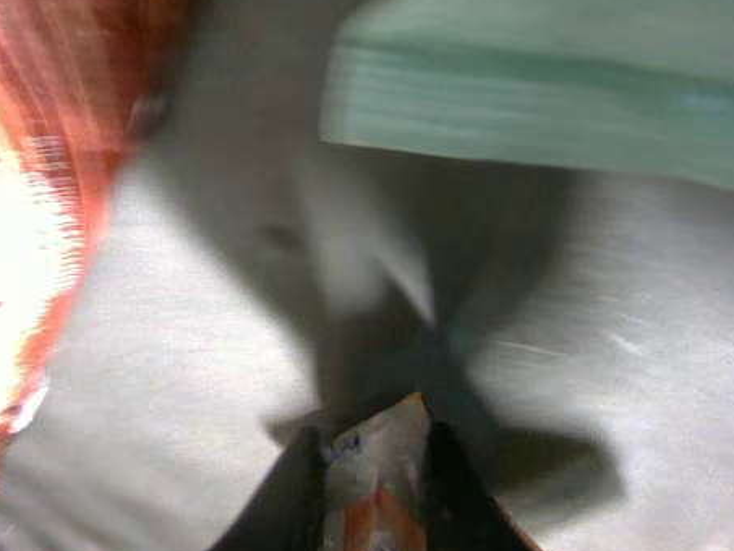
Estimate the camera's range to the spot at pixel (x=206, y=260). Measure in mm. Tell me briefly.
It's about 92 millimeters away.

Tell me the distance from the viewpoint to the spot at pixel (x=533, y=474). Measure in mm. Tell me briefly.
105 millimeters from the camera.

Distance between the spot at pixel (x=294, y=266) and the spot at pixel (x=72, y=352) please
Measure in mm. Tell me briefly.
approx 61 millimeters

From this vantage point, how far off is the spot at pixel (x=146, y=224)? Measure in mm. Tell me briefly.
It's about 90 millimeters away.

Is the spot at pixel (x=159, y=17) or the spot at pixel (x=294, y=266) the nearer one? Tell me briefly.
The spot at pixel (x=159, y=17), I think.

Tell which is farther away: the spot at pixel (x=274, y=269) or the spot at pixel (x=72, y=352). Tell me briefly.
I'd go with the spot at pixel (x=72, y=352).

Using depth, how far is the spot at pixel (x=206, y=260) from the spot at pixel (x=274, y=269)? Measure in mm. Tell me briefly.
roughly 13 millimeters

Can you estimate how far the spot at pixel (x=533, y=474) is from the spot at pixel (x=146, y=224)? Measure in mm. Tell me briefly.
Estimated: 87 millimeters.

